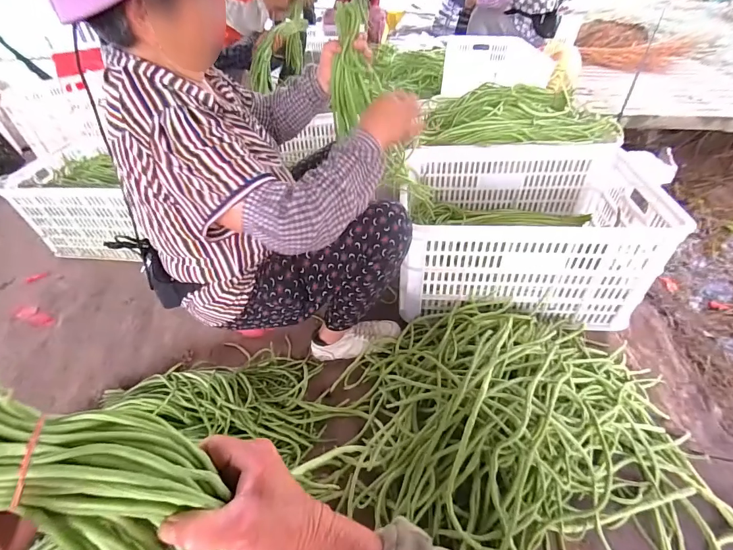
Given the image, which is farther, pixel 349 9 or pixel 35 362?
pixel 35 362

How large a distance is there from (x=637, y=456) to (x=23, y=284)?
193.1cm

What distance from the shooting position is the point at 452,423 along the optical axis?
0.719m

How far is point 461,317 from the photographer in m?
0.921

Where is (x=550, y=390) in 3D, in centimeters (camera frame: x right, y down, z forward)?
(36.8, 23.1, 74.6)

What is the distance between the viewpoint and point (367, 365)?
95.9cm

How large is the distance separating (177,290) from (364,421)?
0.504 metres

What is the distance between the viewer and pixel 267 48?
1.648m

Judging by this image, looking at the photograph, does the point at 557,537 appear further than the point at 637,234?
No

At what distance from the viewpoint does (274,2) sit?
2.232 m

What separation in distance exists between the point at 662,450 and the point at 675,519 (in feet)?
0.446

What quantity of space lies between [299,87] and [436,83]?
1.917 metres

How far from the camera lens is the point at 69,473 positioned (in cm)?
21.4

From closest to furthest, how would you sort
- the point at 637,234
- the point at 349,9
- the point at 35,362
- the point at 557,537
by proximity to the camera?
the point at 557,537, the point at 349,9, the point at 637,234, the point at 35,362

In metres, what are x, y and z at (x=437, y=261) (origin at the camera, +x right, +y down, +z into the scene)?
(0.173, -0.031, 0.917)

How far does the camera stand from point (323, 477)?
2.570 ft

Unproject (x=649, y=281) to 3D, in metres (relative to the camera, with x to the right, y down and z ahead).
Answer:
(0.692, 0.017, 0.927)

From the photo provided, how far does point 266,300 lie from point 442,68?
232.5 centimetres

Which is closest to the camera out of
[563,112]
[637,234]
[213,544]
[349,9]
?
[213,544]

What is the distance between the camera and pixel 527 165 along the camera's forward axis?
1191mm

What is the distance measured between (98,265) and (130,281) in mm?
224

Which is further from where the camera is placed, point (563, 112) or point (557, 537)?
point (563, 112)

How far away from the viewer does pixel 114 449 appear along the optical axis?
9.04 inches
